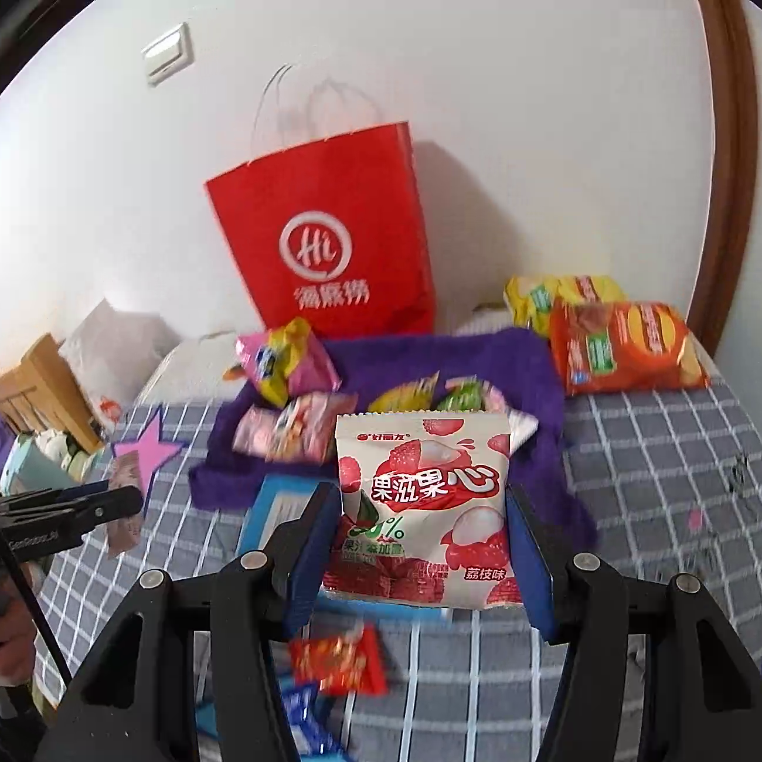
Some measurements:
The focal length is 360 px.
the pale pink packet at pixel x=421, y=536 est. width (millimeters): 51
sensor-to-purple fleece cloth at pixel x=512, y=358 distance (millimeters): 378
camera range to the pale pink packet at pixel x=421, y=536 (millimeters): 106
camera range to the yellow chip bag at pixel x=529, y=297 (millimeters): 419
